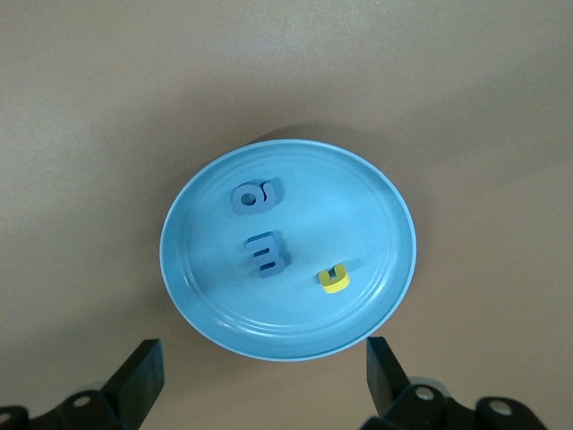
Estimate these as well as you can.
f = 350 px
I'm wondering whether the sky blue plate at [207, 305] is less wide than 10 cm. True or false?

False

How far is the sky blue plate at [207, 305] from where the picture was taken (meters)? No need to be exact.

0.30 m

